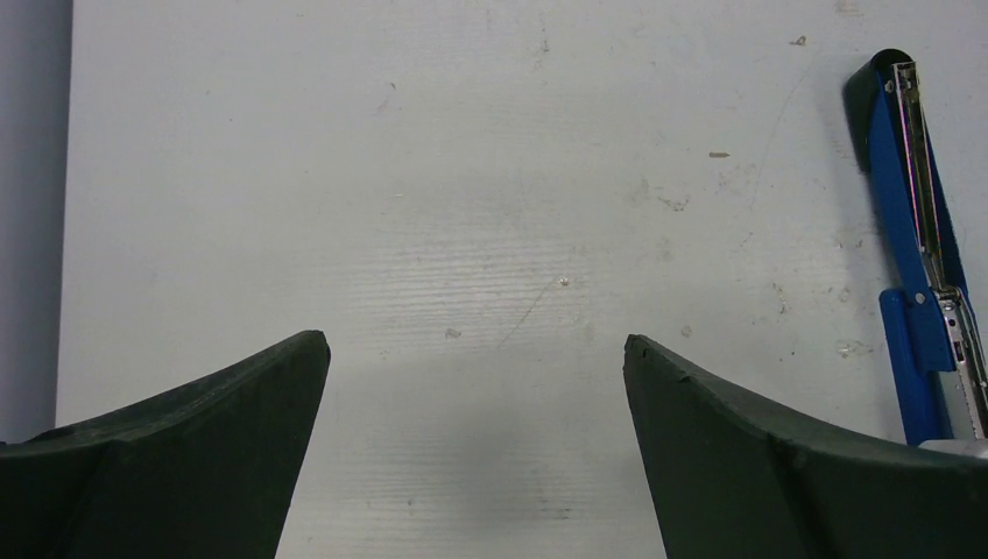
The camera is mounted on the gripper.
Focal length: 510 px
Measured along the approach axis, the fingertips are short of the blue stapler near (x=927, y=315) by 3.3 in.
